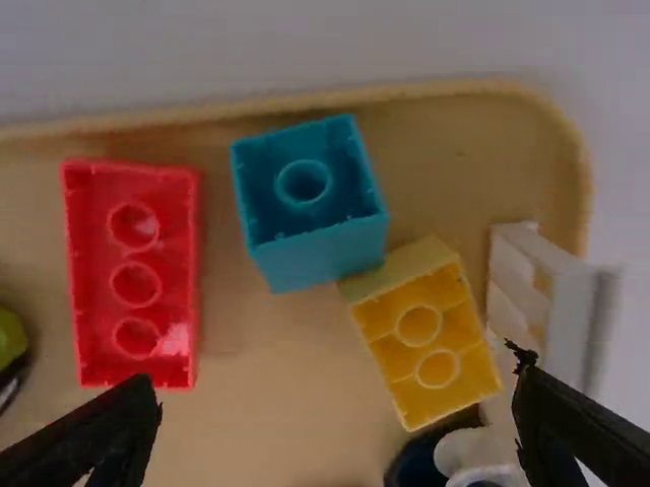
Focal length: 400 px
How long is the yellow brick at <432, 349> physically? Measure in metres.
0.051m
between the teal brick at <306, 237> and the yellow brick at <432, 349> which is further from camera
the yellow brick
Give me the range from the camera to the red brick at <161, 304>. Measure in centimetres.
11.4cm
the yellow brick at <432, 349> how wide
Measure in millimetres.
33mm
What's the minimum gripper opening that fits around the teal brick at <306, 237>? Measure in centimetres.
3.4cm
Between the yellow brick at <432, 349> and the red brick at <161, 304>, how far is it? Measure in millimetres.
79mm
